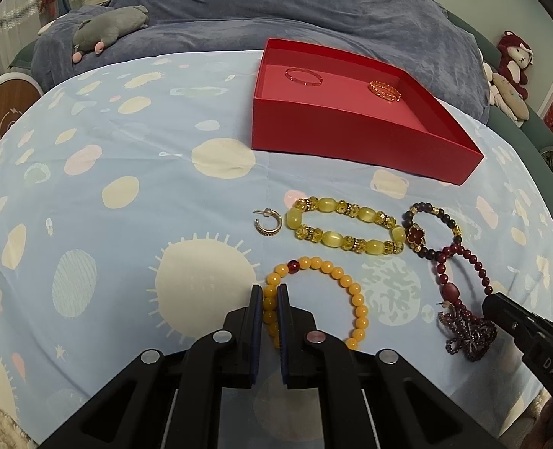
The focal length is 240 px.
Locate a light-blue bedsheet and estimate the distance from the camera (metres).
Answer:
(123,165), 0.168 metres

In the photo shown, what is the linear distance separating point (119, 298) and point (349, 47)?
38.44 inches

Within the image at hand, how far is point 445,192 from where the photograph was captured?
200mm

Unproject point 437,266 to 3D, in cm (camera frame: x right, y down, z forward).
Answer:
(12.5, 3.2, 14.8)

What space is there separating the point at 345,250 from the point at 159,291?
0.118 metres

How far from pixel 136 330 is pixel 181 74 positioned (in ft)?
1.115

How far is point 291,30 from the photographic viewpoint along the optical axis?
678 mm

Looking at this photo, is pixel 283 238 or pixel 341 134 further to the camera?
pixel 341 134

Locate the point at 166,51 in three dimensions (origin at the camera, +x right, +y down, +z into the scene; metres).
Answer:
(-0.389, -0.629, 0.611)

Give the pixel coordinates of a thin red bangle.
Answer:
(304, 76)

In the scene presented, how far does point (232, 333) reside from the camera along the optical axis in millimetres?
74

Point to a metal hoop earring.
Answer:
(264, 222)

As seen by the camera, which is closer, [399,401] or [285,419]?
[399,401]

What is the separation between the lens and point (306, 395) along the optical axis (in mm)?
99

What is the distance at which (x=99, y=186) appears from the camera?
0.154 meters

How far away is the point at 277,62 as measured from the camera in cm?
31.4

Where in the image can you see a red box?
(364,142)

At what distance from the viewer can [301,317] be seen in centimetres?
8.9

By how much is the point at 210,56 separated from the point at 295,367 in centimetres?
45.7

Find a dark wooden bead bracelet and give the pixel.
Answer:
(433, 226)

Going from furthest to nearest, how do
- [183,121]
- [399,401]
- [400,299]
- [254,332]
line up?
1. [183,121]
2. [400,299]
3. [254,332]
4. [399,401]

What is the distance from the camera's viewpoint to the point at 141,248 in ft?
0.434

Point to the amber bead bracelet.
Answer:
(329, 272)
